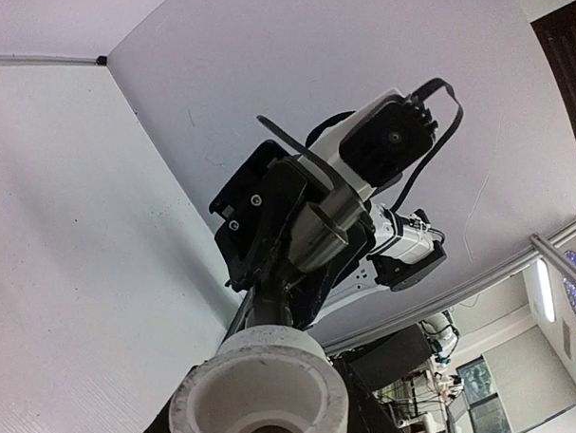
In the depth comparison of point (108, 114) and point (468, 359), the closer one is point (108, 114).
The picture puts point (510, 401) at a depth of 146.8 inches.
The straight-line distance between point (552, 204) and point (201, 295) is 35.7 inches.
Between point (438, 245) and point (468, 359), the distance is 245.5 inches.
